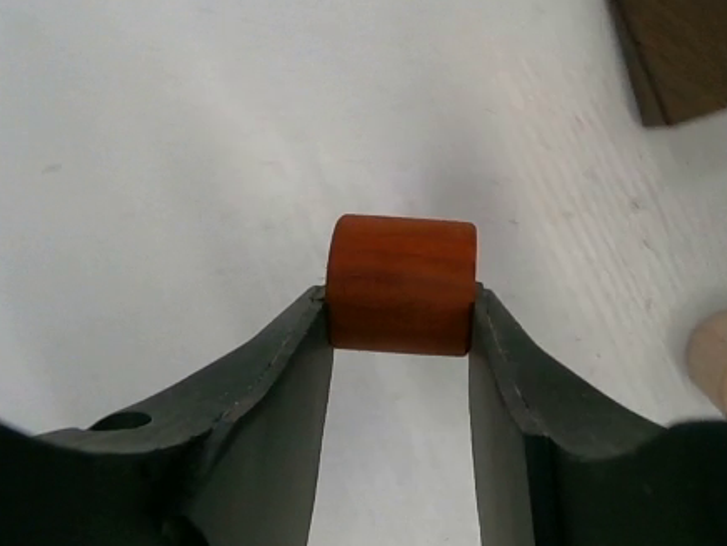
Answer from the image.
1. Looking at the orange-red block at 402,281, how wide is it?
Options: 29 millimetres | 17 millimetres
29 millimetres
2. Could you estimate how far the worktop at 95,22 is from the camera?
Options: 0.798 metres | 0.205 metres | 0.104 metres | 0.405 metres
0.205 metres
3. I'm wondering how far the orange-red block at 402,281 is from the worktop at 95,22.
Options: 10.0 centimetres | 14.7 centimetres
14.7 centimetres
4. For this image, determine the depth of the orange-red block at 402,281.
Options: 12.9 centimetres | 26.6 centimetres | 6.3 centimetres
12.9 centimetres
